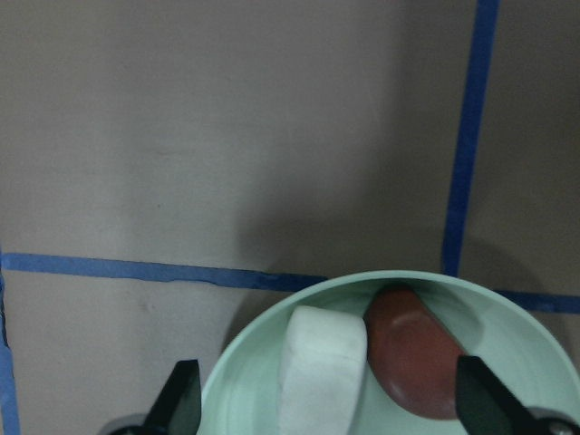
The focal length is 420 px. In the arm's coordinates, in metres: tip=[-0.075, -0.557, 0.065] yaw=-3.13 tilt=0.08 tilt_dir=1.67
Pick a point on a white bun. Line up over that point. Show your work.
White bun: at (322, 367)
Spot straight below the gripper: (321, 342)
Gap right in the image ≈ 0.001 m
Gap up in the image ≈ -0.010 m
Image right, in the arm's axes = (cos(yaw), sin(yaw)) = (cos(-3.13), sin(-3.13)) = (-1.000, -0.012)
Image up, in the arm's axes = (-sin(yaw), cos(yaw)) = (0.012, -1.000)
Move = gap right · image right + gap up · image up = 0.001 · (-1.000, -0.012) + (-0.010) · (0.012, -1.000) = (-0.001, 0.010) m
New position = tip + move = (-0.075, -0.557) + (-0.001, 0.010) = (-0.076, -0.547) m
Length of the move = √((-0.001)² + 0.010²) = 0.010 m
Already lined up (within 0.02 m)? 0.010 < 0.02, so yes
